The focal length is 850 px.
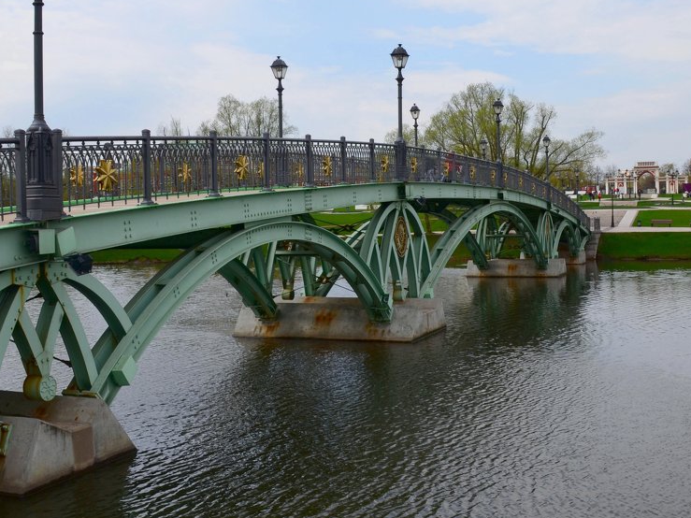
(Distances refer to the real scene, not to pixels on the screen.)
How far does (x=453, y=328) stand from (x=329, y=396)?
32.9 feet

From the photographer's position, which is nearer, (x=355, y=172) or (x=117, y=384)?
(x=117, y=384)

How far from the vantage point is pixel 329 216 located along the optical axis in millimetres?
72845

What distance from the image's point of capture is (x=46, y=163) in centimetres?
1097

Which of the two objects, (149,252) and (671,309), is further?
(149,252)

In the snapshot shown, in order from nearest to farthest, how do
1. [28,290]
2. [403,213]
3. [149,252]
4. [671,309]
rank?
[28,290], [403,213], [671,309], [149,252]

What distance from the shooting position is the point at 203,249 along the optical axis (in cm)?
1507

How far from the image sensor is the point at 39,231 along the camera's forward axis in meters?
10.9

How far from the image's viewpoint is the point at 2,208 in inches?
437

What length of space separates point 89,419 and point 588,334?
667 inches

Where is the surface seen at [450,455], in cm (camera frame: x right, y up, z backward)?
(170, -319, -1383)

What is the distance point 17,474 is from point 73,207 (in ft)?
12.4

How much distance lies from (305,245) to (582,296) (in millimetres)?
17097

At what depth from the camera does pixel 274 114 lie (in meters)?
72.5

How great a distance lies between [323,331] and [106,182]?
13.2 metres

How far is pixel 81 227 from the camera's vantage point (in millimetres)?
11844

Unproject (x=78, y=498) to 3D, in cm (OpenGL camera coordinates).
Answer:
(-361, -323, -1166)

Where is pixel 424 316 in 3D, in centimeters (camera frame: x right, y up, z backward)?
(236, -170, -2516)

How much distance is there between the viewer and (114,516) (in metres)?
11.2

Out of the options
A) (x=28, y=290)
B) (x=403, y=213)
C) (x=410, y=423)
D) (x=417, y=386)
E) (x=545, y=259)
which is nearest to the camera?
(x=28, y=290)

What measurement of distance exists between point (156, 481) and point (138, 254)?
1634 inches

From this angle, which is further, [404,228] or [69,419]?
[404,228]

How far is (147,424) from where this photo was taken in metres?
15.6
